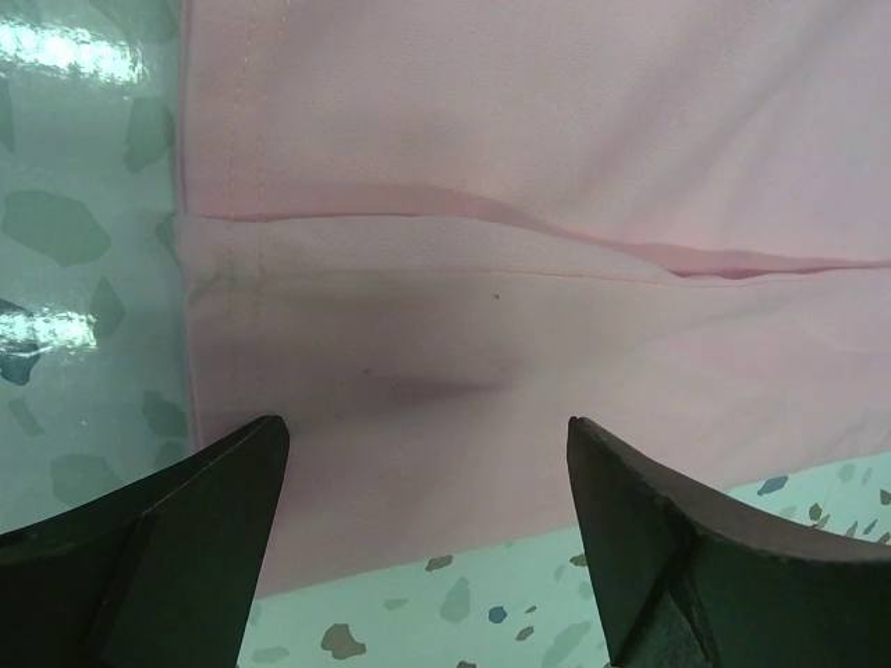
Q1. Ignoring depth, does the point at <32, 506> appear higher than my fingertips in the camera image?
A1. No.

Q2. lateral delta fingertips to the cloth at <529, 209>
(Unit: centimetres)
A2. Looks like 3.1 centimetres to the right.

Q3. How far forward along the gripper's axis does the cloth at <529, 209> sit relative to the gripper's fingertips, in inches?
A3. Roughly 2.2 inches ahead of the tips.

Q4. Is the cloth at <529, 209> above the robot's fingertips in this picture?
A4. Yes.

